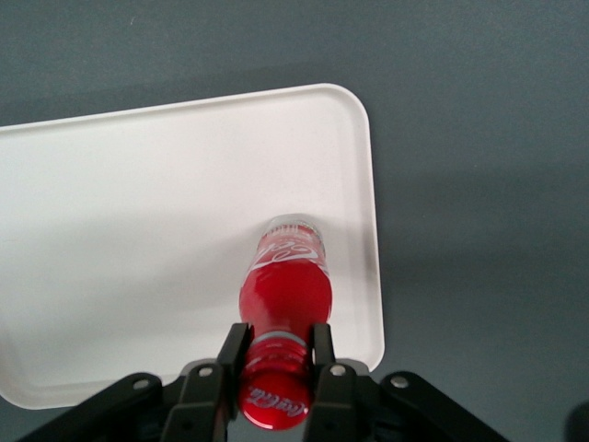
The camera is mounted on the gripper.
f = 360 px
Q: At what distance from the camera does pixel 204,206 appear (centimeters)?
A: 29.8 cm
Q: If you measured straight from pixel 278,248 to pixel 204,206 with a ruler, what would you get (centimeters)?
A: 12.3 cm
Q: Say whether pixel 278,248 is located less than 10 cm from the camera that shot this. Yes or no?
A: no
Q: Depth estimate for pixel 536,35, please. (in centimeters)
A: 26.7 cm
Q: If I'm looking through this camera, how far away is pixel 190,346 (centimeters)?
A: 33.3 cm
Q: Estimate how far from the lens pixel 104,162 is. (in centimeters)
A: 28.7 cm
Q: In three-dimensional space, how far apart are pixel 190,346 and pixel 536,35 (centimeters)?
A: 39.0 cm
